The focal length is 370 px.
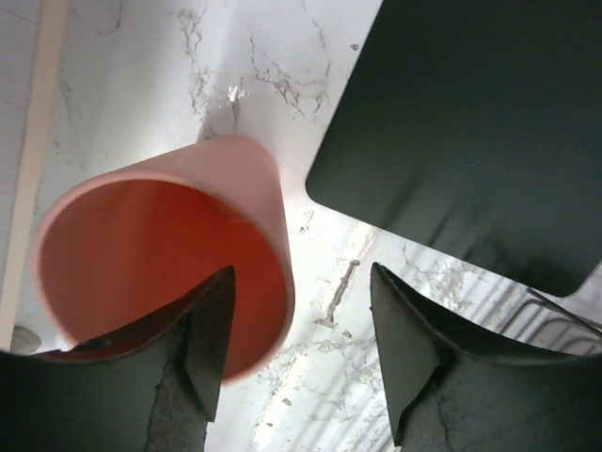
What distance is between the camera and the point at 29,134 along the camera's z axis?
0.167 metres

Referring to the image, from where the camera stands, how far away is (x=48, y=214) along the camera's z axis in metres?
0.112

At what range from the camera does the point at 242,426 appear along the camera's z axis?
0.335 m

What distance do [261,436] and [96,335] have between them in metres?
0.258

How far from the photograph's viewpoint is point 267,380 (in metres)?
0.311

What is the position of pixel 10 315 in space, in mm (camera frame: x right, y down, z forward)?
(-175, 52, 216)

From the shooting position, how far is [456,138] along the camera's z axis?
224 millimetres

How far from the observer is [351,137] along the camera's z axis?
0.225 metres

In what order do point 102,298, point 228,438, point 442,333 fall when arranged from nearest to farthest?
1. point 442,333
2. point 102,298
3. point 228,438

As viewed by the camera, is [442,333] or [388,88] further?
[388,88]

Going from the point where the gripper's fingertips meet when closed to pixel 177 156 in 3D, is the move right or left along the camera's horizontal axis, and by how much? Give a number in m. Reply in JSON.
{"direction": "left", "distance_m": 0.046}

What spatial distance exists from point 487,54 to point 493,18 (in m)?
0.018

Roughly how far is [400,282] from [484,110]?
150mm

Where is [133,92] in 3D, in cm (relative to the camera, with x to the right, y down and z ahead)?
(-10.2, -7.9, 21.6)

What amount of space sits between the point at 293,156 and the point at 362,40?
0.251 feet

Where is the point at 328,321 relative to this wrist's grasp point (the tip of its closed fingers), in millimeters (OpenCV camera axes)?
(19, 54, 135)

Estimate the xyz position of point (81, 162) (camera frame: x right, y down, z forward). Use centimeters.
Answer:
(-14.4, -4.1, 23.3)

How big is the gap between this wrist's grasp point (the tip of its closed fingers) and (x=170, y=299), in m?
0.066

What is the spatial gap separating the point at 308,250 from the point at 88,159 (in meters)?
0.154

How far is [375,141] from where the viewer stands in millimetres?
226

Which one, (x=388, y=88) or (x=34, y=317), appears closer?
(x=388, y=88)

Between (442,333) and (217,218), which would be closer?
(442,333)

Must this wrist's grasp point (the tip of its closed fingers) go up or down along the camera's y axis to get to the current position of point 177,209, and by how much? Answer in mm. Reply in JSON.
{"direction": "up", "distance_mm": 29}

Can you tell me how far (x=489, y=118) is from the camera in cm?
21.9

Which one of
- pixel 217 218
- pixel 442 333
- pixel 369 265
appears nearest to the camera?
pixel 442 333

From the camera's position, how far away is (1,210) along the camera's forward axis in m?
0.181

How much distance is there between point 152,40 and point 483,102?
0.193 m
